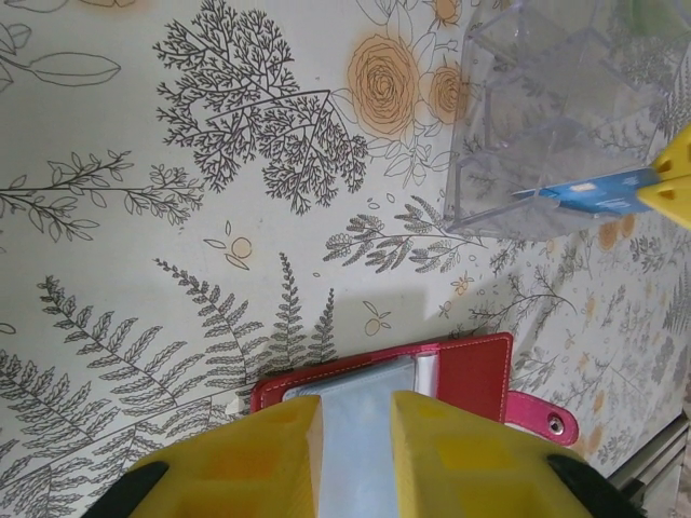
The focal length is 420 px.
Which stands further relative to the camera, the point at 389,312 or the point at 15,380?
the point at 389,312

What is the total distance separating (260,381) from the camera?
0.154 metres

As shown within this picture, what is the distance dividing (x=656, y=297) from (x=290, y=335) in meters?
0.454

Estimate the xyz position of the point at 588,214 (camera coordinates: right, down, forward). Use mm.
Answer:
(119, -23, 207)

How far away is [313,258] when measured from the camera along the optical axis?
0.542 ft

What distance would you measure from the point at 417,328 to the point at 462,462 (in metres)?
0.142

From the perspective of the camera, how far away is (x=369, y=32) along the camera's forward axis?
167 mm

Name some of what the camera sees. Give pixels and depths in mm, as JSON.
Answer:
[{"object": "blue credit card", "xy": [588, 192], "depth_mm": 184}]

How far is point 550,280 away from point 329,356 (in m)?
0.187

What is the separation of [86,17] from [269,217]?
7.6 cm

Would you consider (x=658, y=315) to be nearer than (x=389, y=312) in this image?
No

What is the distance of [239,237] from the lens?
0.145 m

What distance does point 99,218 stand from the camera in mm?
118

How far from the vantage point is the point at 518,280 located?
26.4cm

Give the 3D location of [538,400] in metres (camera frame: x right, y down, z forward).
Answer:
(0.113, 0.085, 0.251)

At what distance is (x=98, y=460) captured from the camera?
127 millimetres

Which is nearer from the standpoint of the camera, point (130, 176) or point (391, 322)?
point (130, 176)

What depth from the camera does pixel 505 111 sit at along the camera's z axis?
230 mm
